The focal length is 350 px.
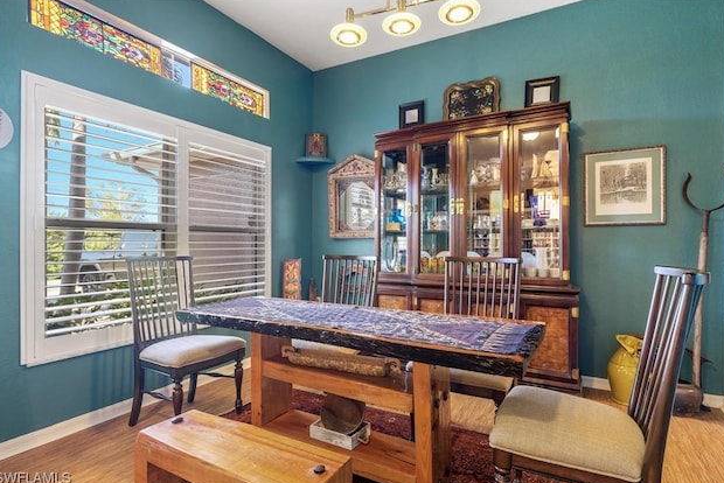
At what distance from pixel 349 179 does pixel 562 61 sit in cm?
225

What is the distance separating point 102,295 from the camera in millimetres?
2323

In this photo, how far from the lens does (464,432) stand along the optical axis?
214 centimetres

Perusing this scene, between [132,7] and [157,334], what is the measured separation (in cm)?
227

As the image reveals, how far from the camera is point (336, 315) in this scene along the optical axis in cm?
178

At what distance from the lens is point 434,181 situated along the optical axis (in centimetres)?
319

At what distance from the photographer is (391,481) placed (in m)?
1.47

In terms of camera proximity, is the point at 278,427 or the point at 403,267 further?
the point at 403,267

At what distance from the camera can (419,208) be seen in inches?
125

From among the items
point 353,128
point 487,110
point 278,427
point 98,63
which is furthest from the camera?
point 353,128

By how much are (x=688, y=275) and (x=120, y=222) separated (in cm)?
299

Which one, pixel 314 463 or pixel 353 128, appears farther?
pixel 353 128

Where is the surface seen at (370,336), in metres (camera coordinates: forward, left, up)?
(1.37, -0.03, -0.37)

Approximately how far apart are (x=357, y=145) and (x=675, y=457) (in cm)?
351

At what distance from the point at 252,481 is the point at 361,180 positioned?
3195mm

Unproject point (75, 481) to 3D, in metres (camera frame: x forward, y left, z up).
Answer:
(1.72, 1.40, -1.17)

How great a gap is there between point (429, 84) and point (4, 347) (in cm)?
376

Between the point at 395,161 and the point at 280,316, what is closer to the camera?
the point at 280,316

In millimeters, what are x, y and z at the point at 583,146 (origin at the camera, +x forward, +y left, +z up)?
(2903, -1836, 789)

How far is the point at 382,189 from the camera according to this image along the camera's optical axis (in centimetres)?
340

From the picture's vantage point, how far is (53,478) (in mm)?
1736

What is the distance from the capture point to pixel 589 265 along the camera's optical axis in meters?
2.89

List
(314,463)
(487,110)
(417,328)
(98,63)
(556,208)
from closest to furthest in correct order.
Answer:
(314,463)
(417,328)
(98,63)
(556,208)
(487,110)
